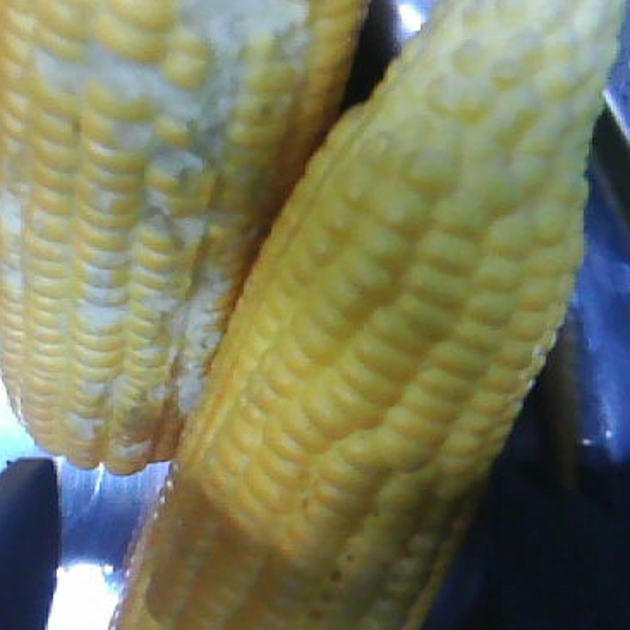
Seen from the wrist camera, the cob located at (402, 308) is offset from the fingertips by 1.3 centimeters right.
The horizontal offset in the image from the tool tip to the corn located at (172, 62) is 1.3 centimeters left.
To line up on the corn located at (172, 62), the camera view shows the gripper should go up.
